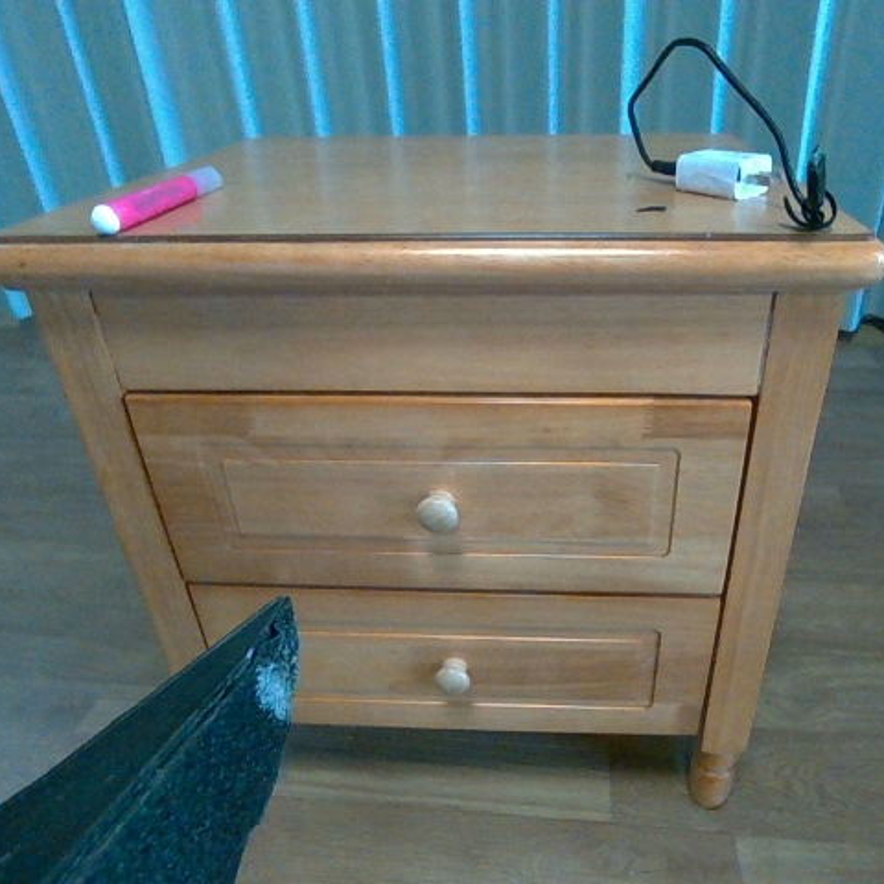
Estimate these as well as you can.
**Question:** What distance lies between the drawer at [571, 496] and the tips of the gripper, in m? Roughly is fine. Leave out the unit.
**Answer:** 0.36

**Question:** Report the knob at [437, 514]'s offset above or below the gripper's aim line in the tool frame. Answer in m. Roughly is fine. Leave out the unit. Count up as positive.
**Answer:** -0.19

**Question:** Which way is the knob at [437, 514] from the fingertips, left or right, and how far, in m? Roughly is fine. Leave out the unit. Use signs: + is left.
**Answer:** 0.06

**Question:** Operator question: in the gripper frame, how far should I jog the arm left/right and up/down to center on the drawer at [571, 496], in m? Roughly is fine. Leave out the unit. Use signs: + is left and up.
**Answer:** (-0.02, -0.18)

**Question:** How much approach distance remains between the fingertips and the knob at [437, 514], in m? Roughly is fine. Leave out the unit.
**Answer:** 0.29

